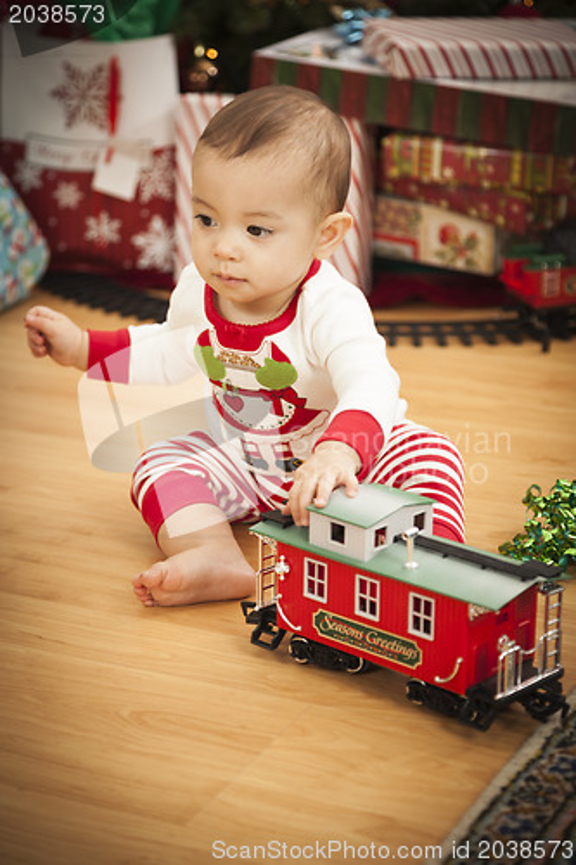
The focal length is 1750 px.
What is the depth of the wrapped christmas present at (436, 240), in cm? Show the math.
Edges: (373, 224), (499, 247)
Actual size ~ 17.8 cm
Size in pixels = sqrt((499 - 373)**2 + (247 - 224)**2) = 128 px
Depth = focal length * actual size / size in pixels = 1750 * 17.8 / 128 = 243.4 cm
